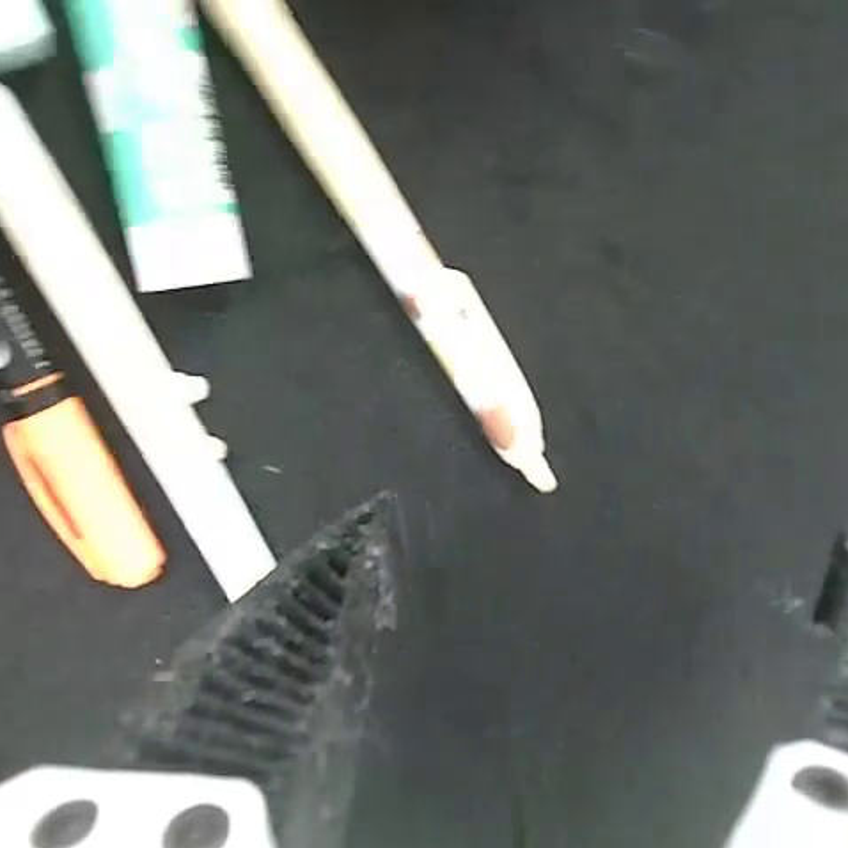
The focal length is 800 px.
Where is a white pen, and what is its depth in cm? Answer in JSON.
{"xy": [93, 321], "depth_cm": 16.2}
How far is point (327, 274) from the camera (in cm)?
18.2
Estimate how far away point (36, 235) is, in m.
0.157
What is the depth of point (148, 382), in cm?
16.6
